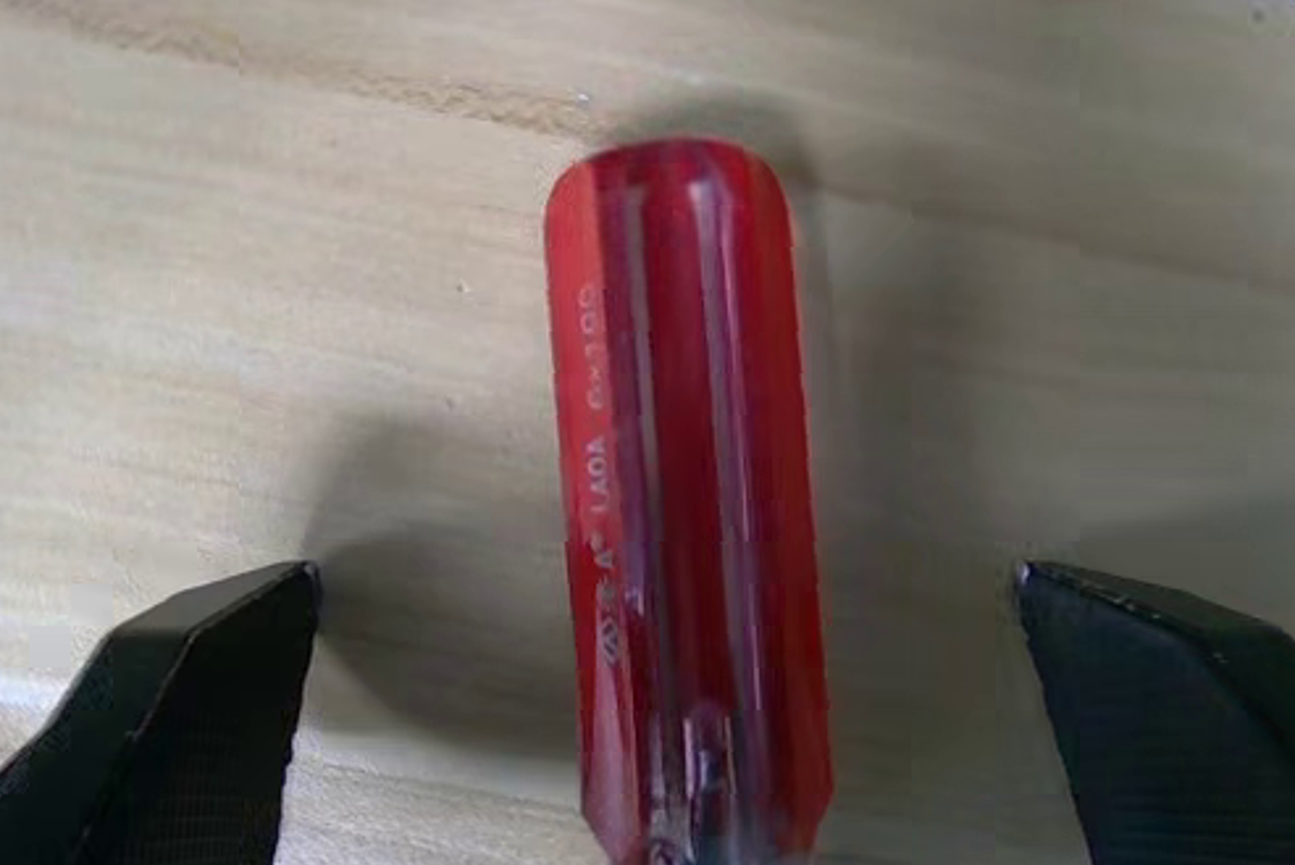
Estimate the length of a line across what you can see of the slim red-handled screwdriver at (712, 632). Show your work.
Real size ≈ 2.1 cm
Endpoints: (575, 641), (819, 625)
Size in the image = √((819 - 575)² + (641 - 625)²) = 245 px
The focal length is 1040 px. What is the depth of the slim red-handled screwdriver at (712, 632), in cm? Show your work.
Depth = focal length · real size / size in the image = 1040 · 2.1 / 245 = 8.9 cm
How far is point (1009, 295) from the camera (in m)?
0.106
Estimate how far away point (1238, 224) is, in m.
0.110
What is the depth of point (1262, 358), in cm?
11.0
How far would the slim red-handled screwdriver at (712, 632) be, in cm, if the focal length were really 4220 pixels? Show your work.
Depth = focal length · real size / size in the image = 4220 · 2.1 / 245 = 36.2 cm
